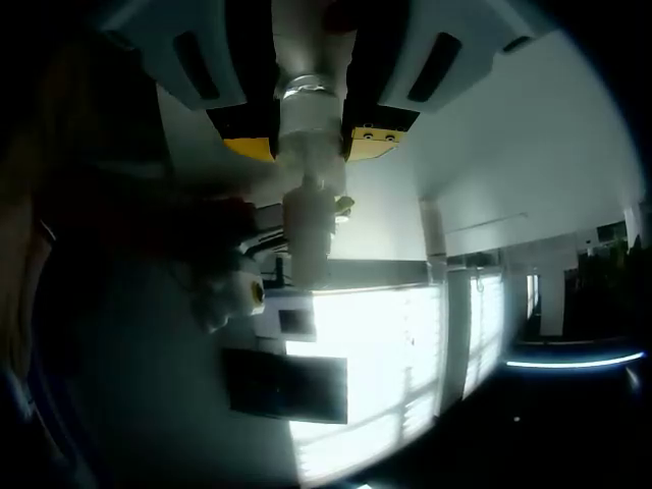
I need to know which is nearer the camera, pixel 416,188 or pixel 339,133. pixel 339,133
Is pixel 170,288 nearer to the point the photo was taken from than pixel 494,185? nope
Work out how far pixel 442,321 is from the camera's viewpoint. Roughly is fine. 196 cm
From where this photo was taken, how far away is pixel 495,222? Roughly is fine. 47 cm
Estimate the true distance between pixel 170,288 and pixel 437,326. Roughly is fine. 228 cm
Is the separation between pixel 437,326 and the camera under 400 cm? yep
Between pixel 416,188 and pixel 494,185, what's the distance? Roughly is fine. 13 cm
